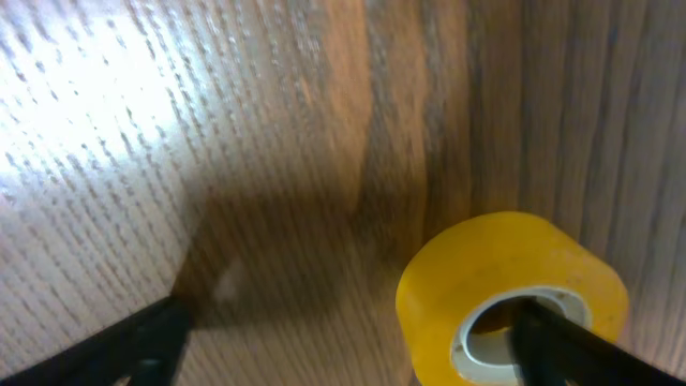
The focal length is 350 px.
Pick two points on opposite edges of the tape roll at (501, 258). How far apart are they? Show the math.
Physical span ≈ 5.3 cm
Opposite edges: (405, 337), (595, 257)
Apparent span = √((595 − 405)² + (337 − 257)²) = 206 px
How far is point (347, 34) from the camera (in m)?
0.07
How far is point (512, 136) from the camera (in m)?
0.08
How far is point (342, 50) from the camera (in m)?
0.07
